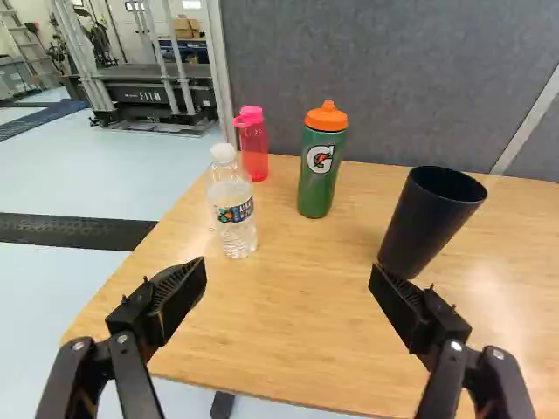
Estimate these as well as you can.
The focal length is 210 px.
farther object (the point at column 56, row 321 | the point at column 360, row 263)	point at column 56, row 321
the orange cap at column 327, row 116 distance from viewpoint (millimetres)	323
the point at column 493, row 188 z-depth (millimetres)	559
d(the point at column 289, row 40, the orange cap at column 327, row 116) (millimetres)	338
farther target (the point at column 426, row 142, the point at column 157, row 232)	point at column 426, row 142
